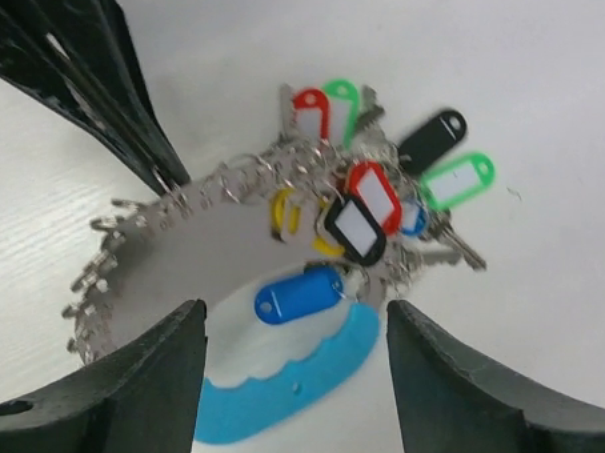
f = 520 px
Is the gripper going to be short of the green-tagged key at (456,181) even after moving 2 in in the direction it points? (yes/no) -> yes
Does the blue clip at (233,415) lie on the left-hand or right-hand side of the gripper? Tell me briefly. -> Left!
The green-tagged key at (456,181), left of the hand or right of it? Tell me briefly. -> The green-tagged key at (456,181)? right.
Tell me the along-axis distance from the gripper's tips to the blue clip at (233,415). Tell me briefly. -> Approx. 0.8 in.
